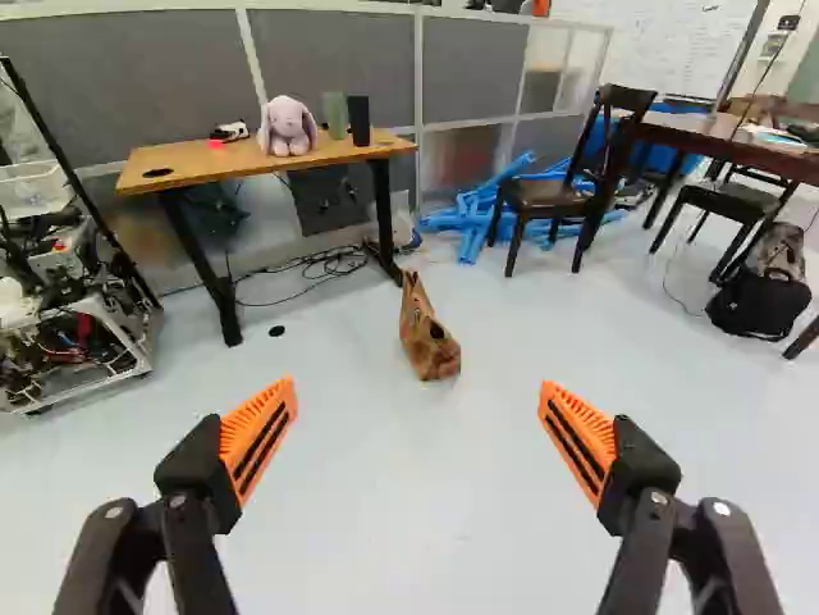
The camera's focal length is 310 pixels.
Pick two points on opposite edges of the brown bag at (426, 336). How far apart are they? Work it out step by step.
Actual size ~ 39.3 cm
Opposite edges: (402, 288), (446, 376)
Size in pixels = sqrt((446 - 402)**2 + (376 - 288)**2) = 98 px
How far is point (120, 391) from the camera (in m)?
1.176
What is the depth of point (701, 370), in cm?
125.9
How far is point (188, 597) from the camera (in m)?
0.077
